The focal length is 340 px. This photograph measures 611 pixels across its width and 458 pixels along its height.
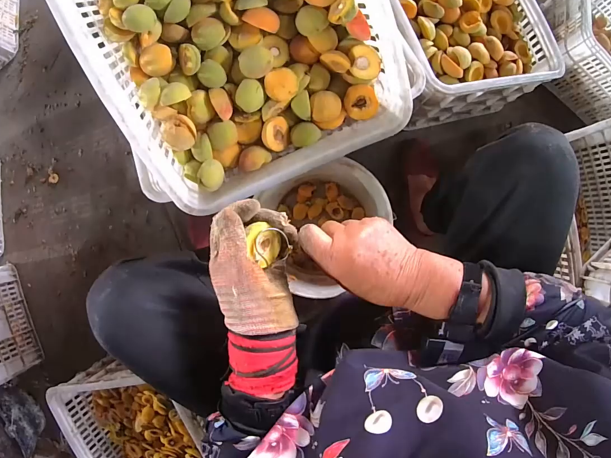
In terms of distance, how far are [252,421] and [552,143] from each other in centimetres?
44.8

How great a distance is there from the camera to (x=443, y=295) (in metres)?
0.306

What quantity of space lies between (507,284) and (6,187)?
126.5cm

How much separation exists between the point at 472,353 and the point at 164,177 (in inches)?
16.40

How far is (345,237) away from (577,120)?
1048 mm

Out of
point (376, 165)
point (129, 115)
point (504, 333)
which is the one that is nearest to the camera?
point (504, 333)

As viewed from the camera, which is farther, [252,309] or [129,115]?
[129,115]

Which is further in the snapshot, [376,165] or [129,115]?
[376,165]

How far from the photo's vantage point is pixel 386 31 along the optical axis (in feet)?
1.232

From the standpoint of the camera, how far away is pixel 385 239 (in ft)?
1.083

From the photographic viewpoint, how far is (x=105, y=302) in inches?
12.90

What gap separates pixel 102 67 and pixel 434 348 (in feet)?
1.580

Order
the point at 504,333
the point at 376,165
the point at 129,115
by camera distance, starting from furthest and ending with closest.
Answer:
1. the point at 376,165
2. the point at 129,115
3. the point at 504,333

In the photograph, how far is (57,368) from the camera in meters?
0.814

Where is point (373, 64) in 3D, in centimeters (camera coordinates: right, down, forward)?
(9.9, -22.3, 42.6)

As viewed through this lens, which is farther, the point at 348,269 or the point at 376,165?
the point at 376,165

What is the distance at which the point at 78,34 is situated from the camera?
0.927 ft

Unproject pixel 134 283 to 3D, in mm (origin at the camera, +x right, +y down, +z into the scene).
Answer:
(-193, 64, 354)

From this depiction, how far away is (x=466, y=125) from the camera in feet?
2.671

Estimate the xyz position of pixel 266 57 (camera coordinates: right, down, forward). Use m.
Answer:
(-0.047, -0.226, 0.411)

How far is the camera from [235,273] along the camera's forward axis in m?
0.302

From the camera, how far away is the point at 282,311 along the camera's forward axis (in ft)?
1.054

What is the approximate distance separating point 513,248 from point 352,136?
0.863 ft
